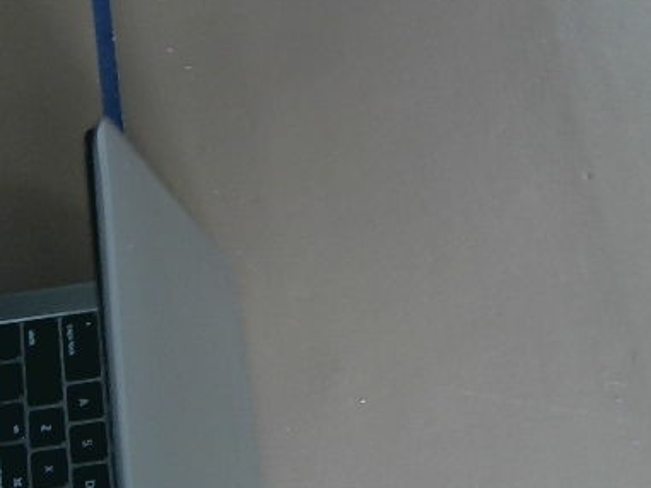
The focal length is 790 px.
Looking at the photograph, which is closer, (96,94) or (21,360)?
(21,360)

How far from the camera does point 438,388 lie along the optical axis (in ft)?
1.272

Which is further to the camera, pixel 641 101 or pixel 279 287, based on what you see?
pixel 641 101

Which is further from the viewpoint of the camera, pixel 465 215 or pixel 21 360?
pixel 465 215

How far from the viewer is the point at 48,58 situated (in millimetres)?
420

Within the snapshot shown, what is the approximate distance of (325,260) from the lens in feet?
1.312

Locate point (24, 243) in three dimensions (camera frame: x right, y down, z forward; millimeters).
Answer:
(-153, 0, 398)

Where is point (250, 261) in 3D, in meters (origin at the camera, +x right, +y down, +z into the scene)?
(-0.038, 0.009, 0.399)

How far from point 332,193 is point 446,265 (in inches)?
2.68

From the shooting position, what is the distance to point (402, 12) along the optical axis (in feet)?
1.413

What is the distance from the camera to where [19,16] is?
425mm

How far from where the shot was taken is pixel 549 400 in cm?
38.8

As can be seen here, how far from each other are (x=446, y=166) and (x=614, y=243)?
0.300 ft

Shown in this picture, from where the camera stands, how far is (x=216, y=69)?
0.421m

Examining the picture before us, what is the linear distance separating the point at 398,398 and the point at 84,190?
190 mm

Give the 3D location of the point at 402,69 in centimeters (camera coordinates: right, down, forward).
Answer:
(4.1, -9.3, 42.3)

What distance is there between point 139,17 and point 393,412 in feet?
0.812

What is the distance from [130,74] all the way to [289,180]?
10.4 cm

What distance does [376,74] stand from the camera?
42.2 centimetres

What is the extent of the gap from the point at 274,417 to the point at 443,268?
0.364ft

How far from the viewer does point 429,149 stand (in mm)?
414
